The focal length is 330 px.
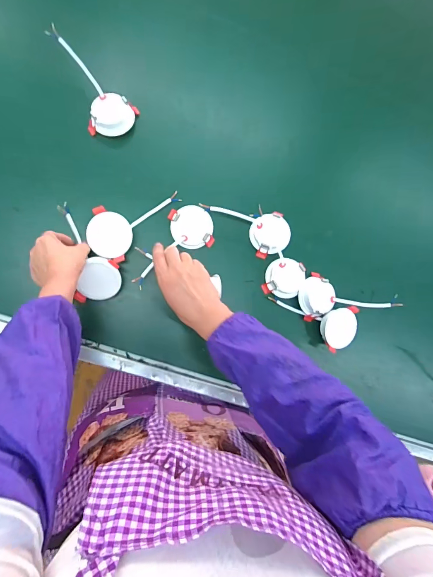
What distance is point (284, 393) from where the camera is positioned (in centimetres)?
36.4

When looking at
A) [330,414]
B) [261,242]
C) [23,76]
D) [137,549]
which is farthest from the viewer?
[23,76]

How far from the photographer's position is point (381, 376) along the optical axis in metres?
0.635

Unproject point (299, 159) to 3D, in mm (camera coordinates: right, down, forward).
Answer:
(241, -376, 948)

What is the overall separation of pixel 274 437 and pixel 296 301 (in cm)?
26.9

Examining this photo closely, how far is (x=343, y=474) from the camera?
0.293 metres

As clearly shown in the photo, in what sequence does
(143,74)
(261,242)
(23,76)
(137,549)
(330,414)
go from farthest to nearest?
(143,74), (23,76), (261,242), (330,414), (137,549)

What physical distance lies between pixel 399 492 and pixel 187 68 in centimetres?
93.1

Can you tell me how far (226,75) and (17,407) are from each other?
2.803ft

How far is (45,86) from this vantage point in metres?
0.733

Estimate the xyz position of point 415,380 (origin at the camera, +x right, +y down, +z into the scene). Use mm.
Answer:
(403, 186, 658)

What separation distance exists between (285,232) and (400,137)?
2.289 ft

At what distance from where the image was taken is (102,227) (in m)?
0.529

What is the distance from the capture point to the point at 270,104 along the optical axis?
0.853 m

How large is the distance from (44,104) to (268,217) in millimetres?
580

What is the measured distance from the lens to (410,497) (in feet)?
0.898

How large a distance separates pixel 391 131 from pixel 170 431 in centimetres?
107.5

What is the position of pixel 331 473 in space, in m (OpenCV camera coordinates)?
(0.109, 0.176, 0.308)

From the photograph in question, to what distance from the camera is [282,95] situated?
0.839 metres

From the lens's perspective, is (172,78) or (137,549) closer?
(137,549)

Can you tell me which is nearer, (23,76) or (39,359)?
(39,359)

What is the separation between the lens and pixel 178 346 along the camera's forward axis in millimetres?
642

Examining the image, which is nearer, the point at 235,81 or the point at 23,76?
the point at 23,76
